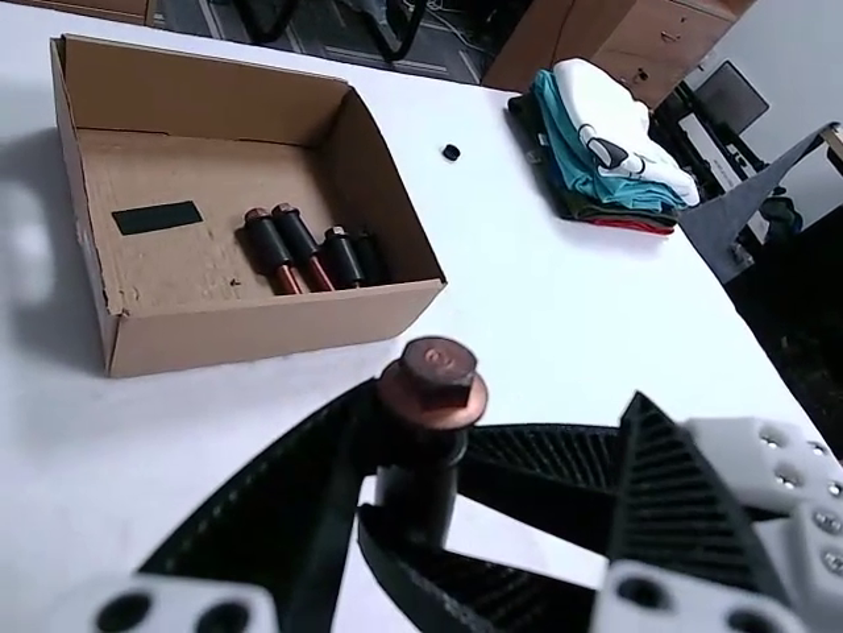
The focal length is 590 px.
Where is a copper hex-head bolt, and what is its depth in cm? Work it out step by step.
Pixel: (431, 388)
Opposite edges: (432, 338), (432, 429)
Size in the image = 429 - 338 = 91 px
Physical size ≈ 1.7 cm
Distance = focal length · physical size / size in the image = 590 · 1.7 / 91 = 11.0 cm
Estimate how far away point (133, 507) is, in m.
0.287
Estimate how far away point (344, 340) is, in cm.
38.7
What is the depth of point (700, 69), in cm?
291.0
